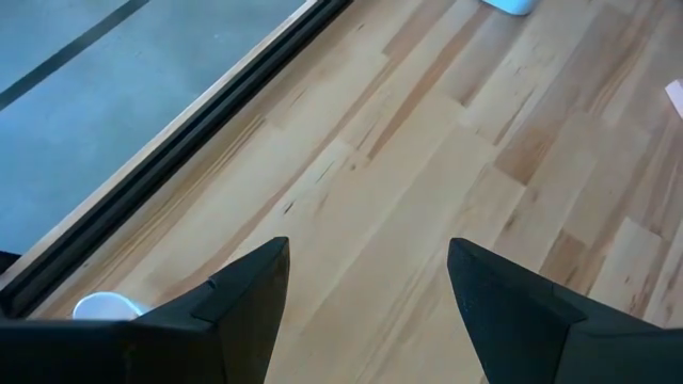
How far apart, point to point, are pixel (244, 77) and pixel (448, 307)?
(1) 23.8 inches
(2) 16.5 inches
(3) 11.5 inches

3

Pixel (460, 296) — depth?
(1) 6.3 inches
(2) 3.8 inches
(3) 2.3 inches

2

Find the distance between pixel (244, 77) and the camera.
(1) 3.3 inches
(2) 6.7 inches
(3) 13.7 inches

3

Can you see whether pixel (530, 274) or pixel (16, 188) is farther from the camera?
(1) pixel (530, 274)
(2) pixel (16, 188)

2

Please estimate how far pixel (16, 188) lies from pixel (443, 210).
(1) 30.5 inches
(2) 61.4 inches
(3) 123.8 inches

2

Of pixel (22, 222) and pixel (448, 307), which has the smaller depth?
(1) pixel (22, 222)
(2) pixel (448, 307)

2

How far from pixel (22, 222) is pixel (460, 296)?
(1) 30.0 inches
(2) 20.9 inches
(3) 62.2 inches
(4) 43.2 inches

3

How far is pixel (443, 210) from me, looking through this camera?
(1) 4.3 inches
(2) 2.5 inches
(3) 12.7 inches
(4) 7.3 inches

3

